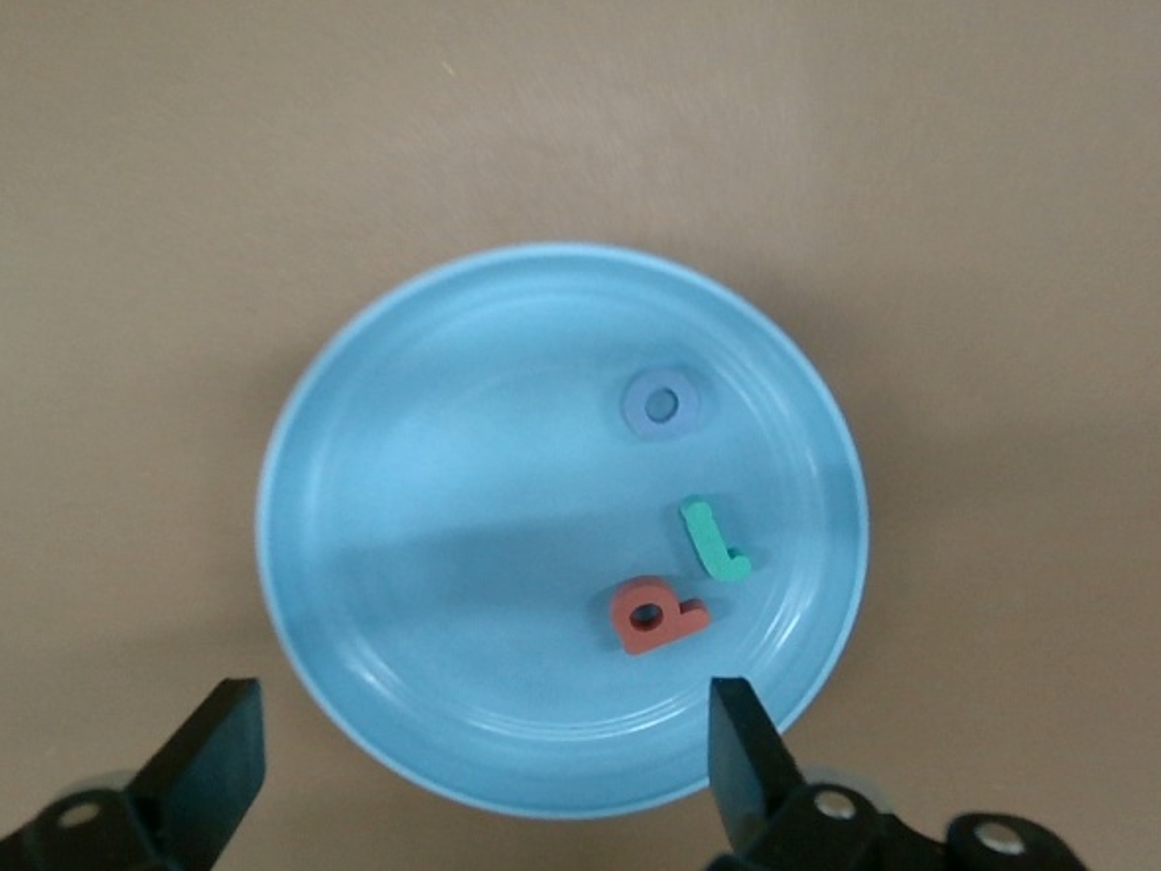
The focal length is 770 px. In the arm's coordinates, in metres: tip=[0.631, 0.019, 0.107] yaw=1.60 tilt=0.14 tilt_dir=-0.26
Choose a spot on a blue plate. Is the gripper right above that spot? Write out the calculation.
Blue plate: pixel (487, 456)
Going straight down, the gripper lands at: (518, 518)
Error right in the image ~ -0.010 m
Error up in the image ~ 0.023 m
Image right, in the arm's axes = (cos(yaw), sin(yaw)) = (cos(1.60), sin(1.60)) = (-0.029, 1.000)
Image up, in the arm's axes = (-sin(yaw), cos(yaw)) = (-1.000, -0.029)
Move = error right * image right + error up * image up = -0.010 * (-0.029, 1.000) + 0.023 * (-1.000, -0.029) = (-0.023, -0.011) m
New position = tip + move = (0.631, 0.019) + (-0.023, -0.011) = (0.608, 0.008) m
Length of the move = sqrt((-0.023)**2 + (-0.011)**2) = 0.025 m
Lined up (within 0.02 m)? 0.025 >= 0.02, so no
